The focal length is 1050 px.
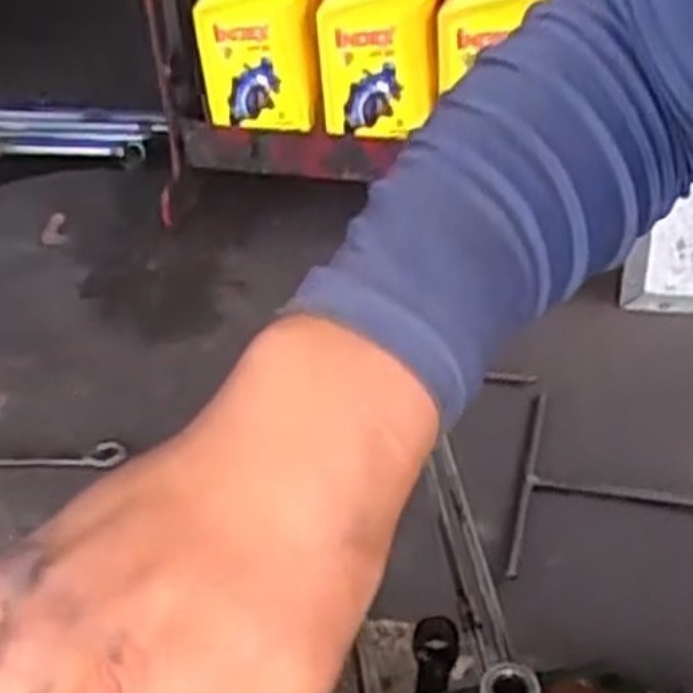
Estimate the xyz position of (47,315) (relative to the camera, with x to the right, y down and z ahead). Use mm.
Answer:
(-290, -30, 1012)

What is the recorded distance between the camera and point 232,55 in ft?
3.209

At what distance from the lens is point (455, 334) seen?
0.287 m

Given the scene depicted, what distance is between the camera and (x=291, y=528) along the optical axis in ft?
0.817

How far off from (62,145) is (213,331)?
0.470 metres

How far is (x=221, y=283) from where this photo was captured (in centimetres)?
108.5

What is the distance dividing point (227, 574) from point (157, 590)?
1.6 centimetres

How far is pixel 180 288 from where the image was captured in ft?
3.503

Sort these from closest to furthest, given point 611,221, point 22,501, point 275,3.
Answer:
point 611,221, point 22,501, point 275,3

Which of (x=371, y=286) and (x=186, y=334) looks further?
(x=186, y=334)

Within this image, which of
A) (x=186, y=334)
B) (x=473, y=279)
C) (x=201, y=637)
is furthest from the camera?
(x=186, y=334)

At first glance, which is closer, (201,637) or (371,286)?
(201,637)

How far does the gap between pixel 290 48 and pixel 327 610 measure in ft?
2.647

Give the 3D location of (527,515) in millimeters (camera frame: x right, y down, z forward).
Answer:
(134, 125, 771)

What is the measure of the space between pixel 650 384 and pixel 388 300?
1.994ft

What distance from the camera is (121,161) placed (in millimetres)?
1286

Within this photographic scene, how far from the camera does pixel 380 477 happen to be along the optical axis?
0.866 ft

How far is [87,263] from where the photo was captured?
1.049 m

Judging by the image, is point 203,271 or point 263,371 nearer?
point 263,371

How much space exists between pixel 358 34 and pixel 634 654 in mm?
572

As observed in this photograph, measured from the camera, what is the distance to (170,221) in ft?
3.443

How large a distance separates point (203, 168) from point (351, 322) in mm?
788

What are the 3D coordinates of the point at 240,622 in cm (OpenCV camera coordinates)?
(-2.4, 6.3, 23.5)
